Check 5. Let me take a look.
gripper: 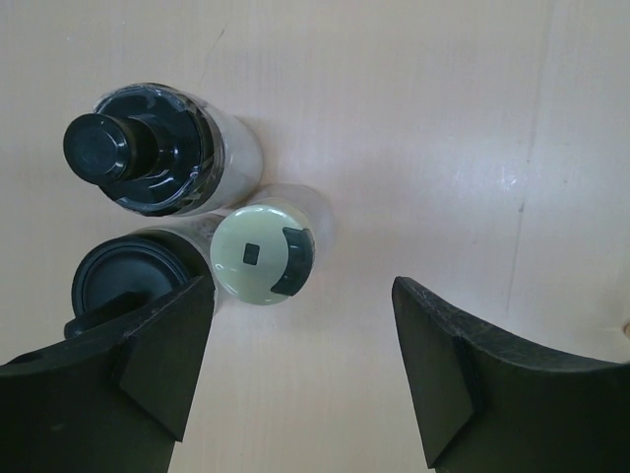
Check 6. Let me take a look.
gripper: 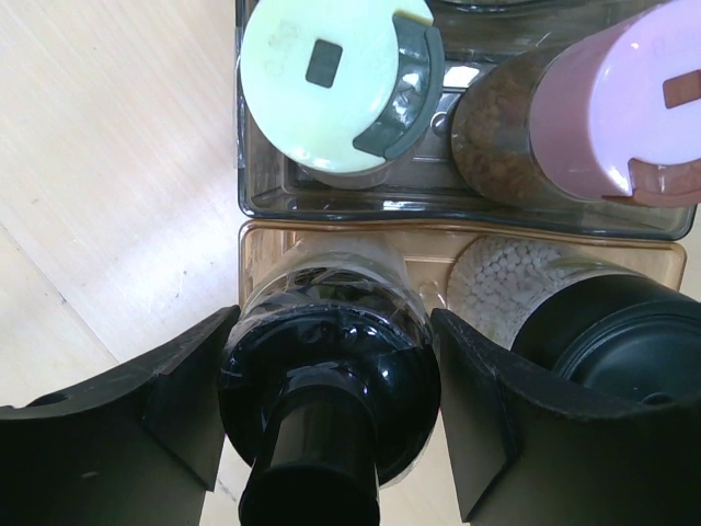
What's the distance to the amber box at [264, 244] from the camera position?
6.1 inches
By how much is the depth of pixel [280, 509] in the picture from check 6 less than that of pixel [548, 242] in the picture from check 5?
7.9 inches
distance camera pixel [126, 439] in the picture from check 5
3.3 inches
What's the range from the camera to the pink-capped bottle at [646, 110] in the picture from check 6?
3.8 inches
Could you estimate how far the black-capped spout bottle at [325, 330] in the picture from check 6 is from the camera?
4.2 inches
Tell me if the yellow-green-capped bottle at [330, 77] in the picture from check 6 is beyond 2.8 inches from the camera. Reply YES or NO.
YES
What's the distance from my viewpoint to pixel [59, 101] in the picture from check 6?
7.9 inches
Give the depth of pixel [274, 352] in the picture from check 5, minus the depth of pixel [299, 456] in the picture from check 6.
8.6 inches
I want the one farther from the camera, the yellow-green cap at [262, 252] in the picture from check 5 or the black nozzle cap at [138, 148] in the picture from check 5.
the yellow-green cap
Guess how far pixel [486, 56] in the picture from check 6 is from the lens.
7.5 inches
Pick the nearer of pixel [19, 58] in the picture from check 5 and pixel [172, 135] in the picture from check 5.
pixel [172, 135] in the picture from check 5
